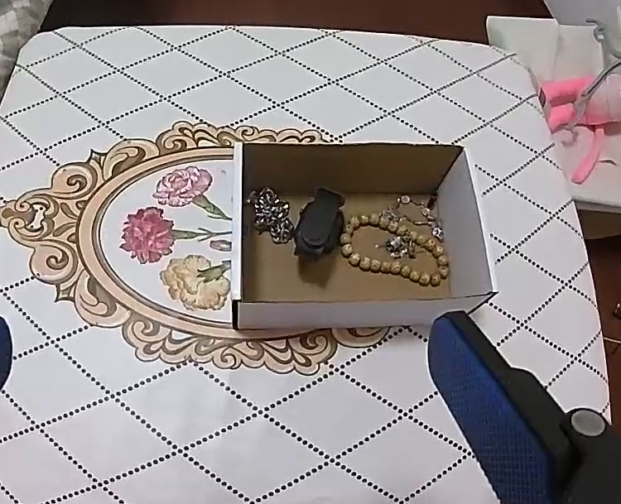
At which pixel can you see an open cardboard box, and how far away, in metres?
(357, 236), 0.403 metres

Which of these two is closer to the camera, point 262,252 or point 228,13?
point 262,252

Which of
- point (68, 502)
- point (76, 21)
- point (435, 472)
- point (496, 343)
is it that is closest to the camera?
point (68, 502)

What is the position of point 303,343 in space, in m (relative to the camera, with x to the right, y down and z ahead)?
(-0.004, 0.066, 0.366)

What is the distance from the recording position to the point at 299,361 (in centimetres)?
36.1

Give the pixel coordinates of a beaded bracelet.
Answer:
(395, 256)

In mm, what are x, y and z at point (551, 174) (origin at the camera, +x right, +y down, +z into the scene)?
(238, -65, 455)

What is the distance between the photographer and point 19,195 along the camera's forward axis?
375 millimetres

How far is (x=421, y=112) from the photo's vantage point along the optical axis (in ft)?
1.521

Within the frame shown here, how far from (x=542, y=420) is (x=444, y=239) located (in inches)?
13.28

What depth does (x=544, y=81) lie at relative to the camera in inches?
32.81

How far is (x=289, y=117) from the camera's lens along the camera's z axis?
44.1cm

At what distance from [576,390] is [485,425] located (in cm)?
35.0

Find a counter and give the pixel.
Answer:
(213, 431)

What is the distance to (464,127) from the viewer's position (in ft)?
1.520

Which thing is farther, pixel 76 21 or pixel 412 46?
pixel 76 21

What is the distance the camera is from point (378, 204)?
416mm

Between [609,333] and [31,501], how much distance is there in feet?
3.179

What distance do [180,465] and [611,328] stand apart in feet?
2.880

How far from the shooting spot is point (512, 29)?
34.23 inches
